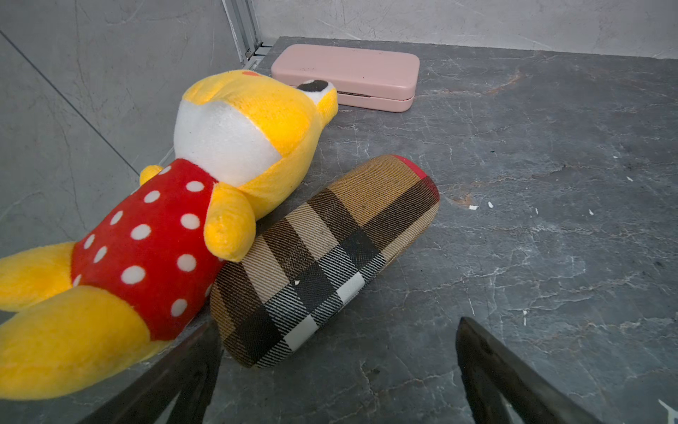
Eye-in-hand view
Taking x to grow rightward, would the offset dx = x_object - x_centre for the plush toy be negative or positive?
negative
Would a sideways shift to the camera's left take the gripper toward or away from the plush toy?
toward
